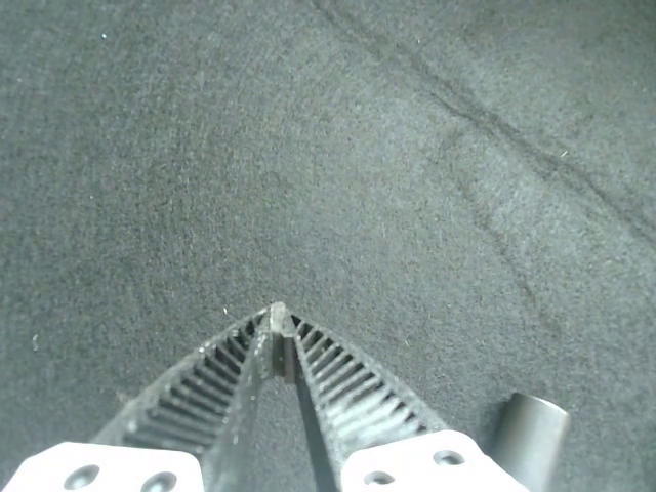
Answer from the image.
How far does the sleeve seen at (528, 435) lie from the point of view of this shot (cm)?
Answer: 13.8 cm.
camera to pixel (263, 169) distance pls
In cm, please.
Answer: 17.0 cm or so.
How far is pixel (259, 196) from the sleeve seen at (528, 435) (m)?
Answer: Roughly 0.114 m.
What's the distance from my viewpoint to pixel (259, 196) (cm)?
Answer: It's 16.6 cm away.
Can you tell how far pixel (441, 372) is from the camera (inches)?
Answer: About 6.0 in from the camera.
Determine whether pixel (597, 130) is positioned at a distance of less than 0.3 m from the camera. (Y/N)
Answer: Y
